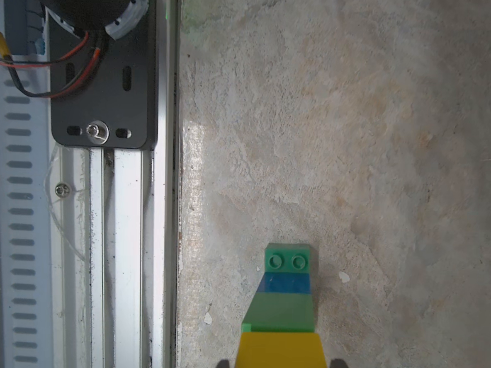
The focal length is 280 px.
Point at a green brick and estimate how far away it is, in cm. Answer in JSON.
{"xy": [288, 258], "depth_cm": 19.6}
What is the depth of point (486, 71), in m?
0.20
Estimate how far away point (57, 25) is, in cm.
18.5
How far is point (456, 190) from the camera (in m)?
0.21
